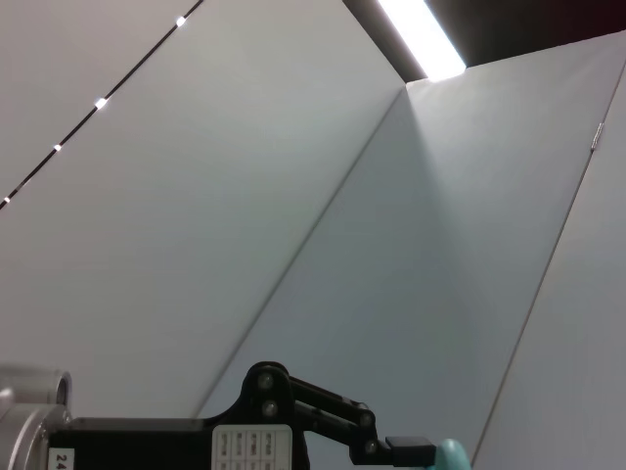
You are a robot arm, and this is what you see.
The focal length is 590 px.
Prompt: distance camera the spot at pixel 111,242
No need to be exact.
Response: approx. 30 in

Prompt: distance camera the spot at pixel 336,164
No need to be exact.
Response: approx. 38 in

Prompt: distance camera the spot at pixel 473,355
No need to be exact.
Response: approx. 23 in

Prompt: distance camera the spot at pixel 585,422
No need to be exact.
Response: approx. 19 in

